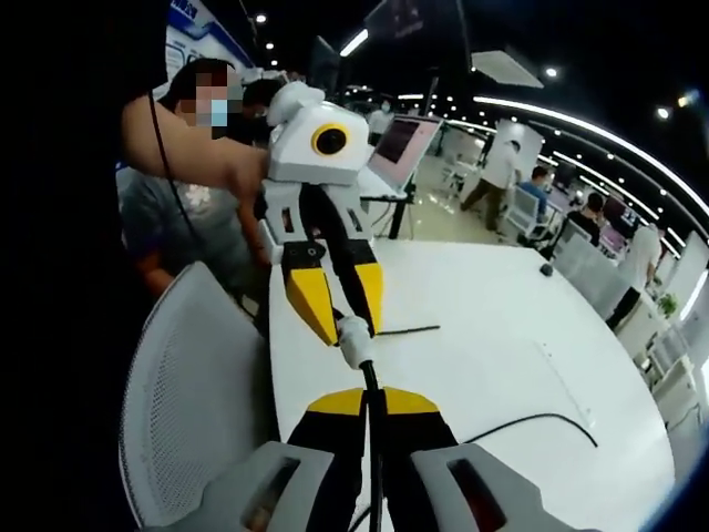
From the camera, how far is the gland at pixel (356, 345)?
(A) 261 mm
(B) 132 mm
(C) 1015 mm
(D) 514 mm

(B) 132 mm

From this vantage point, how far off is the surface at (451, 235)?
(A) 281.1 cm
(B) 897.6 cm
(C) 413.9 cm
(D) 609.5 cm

(A) 281.1 cm

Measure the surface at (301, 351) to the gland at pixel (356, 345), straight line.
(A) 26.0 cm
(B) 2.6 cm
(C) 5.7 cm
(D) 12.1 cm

(A) 26.0 cm

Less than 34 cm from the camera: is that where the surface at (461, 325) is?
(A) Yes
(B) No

(B) No

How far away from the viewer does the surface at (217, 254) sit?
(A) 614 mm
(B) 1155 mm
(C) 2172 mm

(A) 614 mm

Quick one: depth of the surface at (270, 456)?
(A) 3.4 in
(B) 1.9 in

(B) 1.9 in

